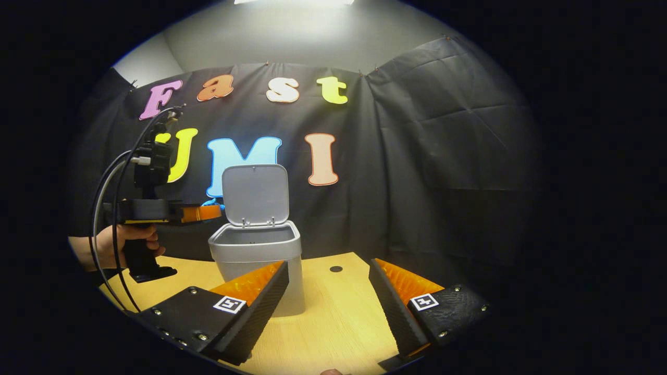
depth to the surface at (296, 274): 32.2 cm.
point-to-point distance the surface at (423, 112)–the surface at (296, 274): 93.2 cm.
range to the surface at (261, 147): 68.2 cm.
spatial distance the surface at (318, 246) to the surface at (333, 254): 10.9 cm.
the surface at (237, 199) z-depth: 42.5 cm.
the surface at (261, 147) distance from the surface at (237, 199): 36.3 cm.
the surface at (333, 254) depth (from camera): 82.7 cm.
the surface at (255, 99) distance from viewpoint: 66.3 cm.
